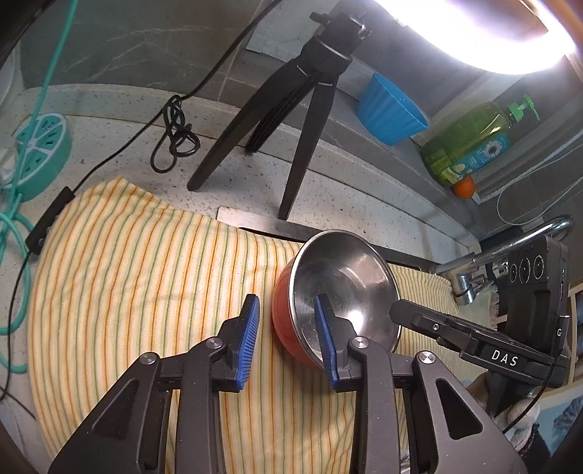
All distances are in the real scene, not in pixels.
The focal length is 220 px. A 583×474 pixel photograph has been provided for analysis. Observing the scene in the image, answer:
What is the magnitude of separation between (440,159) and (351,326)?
39.0 cm

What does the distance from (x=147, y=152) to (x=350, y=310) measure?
0.881 feet

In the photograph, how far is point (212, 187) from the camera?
0.747ft

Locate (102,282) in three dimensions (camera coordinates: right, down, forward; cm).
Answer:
(-13.4, 2.9, 11.9)

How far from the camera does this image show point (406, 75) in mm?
269

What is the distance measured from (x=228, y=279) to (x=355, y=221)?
8.45 inches

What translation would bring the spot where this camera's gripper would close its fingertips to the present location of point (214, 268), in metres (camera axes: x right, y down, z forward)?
(-0.057, -0.015, 0.038)

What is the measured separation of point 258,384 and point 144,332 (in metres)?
0.093

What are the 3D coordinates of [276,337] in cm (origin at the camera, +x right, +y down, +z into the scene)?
(-0.9, 7.6, 16.8)

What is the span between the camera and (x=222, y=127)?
23.7 cm

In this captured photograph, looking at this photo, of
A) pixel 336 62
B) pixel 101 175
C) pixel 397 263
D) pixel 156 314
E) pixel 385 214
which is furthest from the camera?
pixel 385 214

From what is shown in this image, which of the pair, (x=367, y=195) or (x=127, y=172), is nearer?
(x=127, y=172)

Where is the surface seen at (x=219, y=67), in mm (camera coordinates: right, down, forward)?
(-44, -113, 108)

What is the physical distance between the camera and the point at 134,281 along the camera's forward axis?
133mm

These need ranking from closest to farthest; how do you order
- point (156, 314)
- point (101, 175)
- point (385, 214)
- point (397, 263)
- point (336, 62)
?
1. point (336, 62)
2. point (156, 314)
3. point (101, 175)
4. point (397, 263)
5. point (385, 214)

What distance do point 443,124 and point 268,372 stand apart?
49.2cm

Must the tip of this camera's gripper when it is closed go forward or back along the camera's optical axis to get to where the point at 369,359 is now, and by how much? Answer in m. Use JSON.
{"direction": "back", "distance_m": 0.063}

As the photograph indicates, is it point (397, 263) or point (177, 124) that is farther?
point (397, 263)

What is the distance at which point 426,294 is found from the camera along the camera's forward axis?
293mm

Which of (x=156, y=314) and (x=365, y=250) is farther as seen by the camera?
(x=365, y=250)

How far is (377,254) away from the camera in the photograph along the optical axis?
0.184 meters

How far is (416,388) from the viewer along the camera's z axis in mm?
55

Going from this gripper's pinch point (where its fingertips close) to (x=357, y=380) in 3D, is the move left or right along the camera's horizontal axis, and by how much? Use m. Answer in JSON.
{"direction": "right", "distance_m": 0.024}

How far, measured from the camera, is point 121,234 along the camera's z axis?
0.140 m

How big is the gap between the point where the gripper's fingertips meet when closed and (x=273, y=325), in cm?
5.2

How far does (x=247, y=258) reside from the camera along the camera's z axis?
0.185 m
